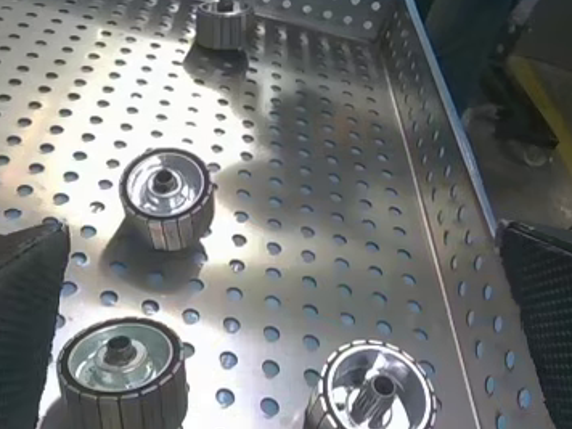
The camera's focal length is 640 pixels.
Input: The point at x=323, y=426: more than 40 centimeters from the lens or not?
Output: No.
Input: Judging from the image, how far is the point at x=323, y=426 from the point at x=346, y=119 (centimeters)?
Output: 20.6 centimeters.
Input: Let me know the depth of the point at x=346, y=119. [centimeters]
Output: 36.1 centimeters.
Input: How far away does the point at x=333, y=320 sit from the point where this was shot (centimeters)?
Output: 24.4 centimeters.
